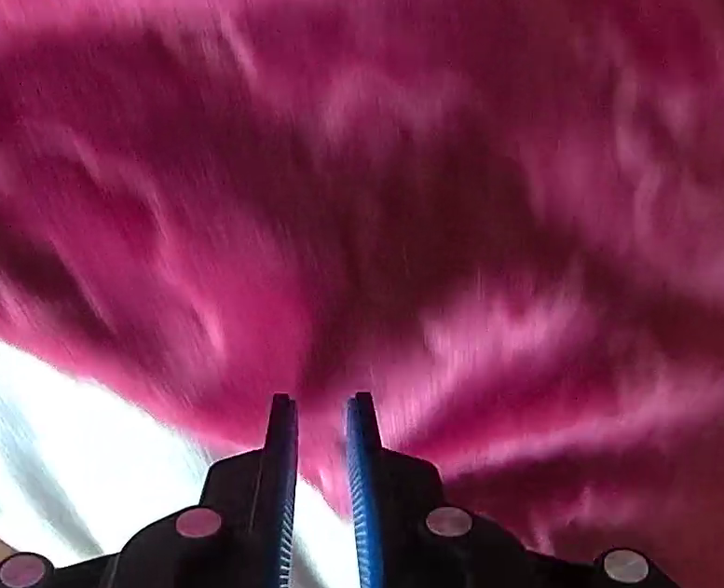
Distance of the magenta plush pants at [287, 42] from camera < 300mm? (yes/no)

yes

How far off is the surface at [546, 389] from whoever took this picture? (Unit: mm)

143mm

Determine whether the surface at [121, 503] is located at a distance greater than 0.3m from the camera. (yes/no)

no

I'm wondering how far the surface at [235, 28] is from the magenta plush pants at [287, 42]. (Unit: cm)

1.3cm

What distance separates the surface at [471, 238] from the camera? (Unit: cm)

13.8cm

